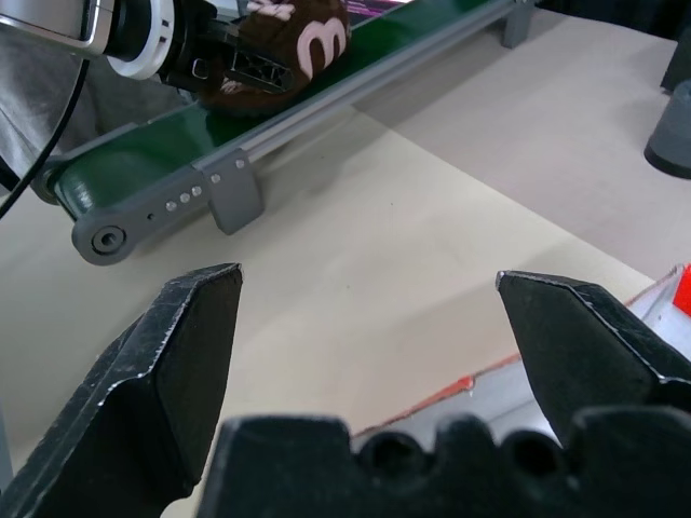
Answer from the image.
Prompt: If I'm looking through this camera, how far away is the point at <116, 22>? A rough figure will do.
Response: 0.27m

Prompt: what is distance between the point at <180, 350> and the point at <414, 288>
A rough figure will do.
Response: 0.24m

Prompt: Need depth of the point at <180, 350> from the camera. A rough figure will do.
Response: 0.07m

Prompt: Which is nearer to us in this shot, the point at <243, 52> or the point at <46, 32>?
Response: the point at <46, 32>

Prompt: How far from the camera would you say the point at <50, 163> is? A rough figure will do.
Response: 0.33m

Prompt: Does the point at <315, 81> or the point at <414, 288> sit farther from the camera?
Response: the point at <315, 81>

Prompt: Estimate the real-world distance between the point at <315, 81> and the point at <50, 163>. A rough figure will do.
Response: 0.24m

